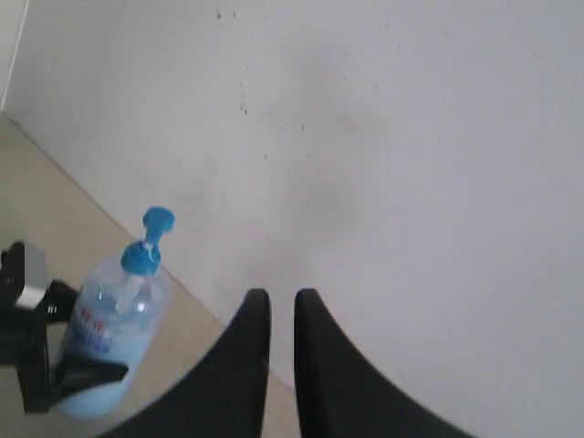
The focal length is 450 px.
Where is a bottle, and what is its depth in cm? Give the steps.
Position in the image: (124, 297)
Endpoints: (79, 294), (155, 330)
Apparent size = √((155 - 79)² + (330 - 294)²) = 84 px
True size ≈ 8.1 cm
Distance from the camera = focal length × true size / apparent size = 450 × 8.1 / 84 = 43.4 cm
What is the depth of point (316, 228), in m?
0.602
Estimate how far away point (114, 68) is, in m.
0.750
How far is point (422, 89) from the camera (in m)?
0.503
